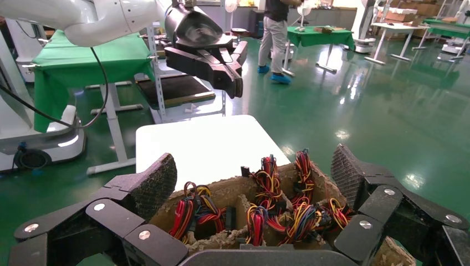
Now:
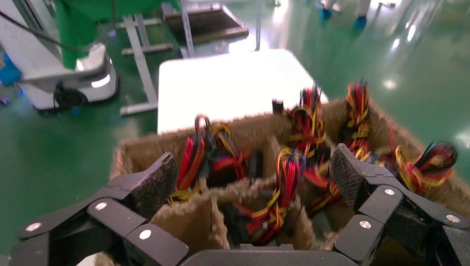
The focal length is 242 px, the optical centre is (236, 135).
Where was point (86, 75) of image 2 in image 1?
[53, 135]
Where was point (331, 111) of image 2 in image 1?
[285, 172]
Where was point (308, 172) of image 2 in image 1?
[271, 221]
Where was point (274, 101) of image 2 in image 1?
[242, 167]
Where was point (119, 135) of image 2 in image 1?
[83, 195]
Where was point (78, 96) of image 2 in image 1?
[42, 157]
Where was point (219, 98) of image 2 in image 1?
[193, 158]
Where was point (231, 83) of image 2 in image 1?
[202, 144]
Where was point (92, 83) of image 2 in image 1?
[60, 145]
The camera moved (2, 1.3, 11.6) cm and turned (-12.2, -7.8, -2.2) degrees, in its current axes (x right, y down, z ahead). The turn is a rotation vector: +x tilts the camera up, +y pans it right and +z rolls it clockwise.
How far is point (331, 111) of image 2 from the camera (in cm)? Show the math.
In image 1: (285, 172)
Lens distortion: small
With the camera's turn undone = (285, 172) rotated by (12.2, 7.8, 2.2) degrees = (319, 123)
Shift in x = 319 - 331 = -12 px
Pixels from centre = 319 - 236 = 83 px
Depth = (focal length · move right - pixels from centre · move ahead) / shift = (242 · 2 - 83 · 11.6) / (-12) = (484 - 962.8) / (-12) = -478.8 / (-12) = 39.9 cm
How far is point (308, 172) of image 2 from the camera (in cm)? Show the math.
In image 1: (271, 221)
Lens distortion: small
With the camera's turn undone = (271, 221) rotated by (12.2, 7.8, 2.2) degrees = (301, 170)
Shift in x = 301 - 308 = -7 px, too small to triangulate
Estimated depth ≈ 32.3 cm
